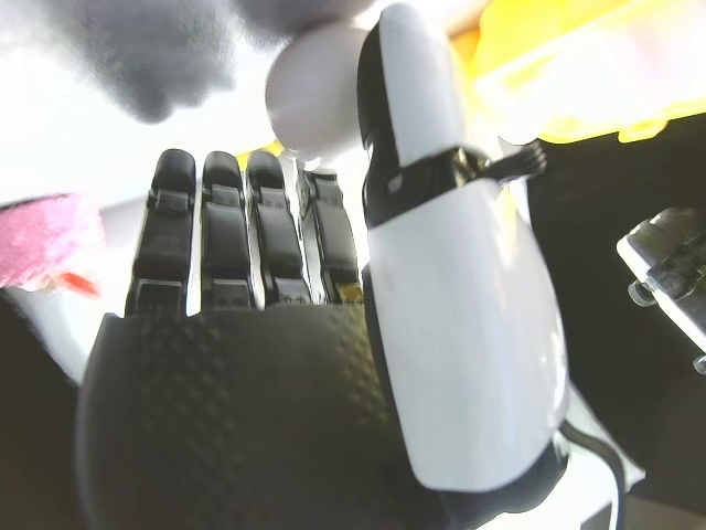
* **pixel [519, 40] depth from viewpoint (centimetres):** 12.3
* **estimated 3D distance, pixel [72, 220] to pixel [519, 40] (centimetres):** 24.8
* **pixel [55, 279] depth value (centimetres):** 21.1
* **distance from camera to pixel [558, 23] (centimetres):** 10.9
